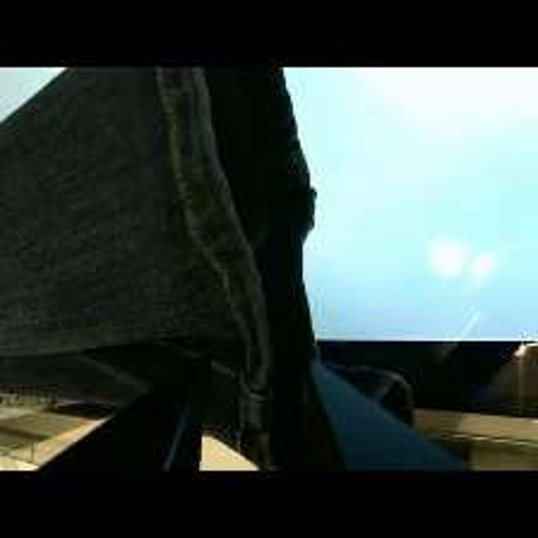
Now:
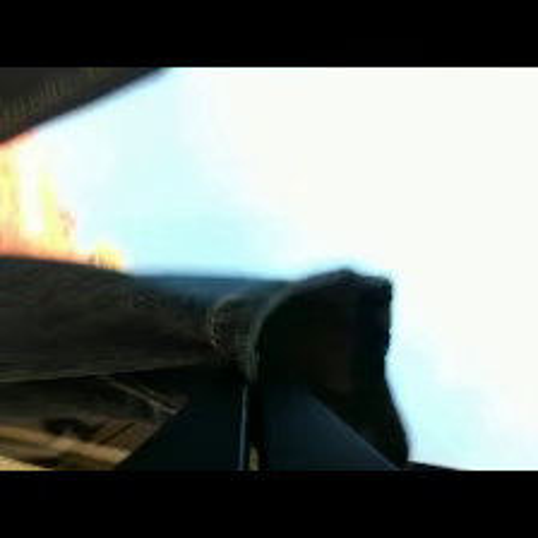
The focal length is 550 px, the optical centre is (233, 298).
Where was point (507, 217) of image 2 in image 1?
out of view
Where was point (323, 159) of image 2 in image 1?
out of view
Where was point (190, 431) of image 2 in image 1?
on the gripper
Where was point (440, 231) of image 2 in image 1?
out of view
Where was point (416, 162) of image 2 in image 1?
out of view
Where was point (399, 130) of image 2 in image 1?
out of view
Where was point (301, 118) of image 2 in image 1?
out of view
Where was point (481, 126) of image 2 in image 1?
out of view
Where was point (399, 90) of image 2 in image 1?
out of view
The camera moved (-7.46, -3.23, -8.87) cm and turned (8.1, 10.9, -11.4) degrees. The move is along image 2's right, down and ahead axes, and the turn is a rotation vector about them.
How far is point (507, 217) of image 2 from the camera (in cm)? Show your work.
Same point in image 1: out of view, so can't triangulate
Estimated depth ≈ 25.5 cm
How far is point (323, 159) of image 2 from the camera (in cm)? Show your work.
Same point in image 1: out of view, so can't triangulate
Estimated depth ≈ 28.3 cm
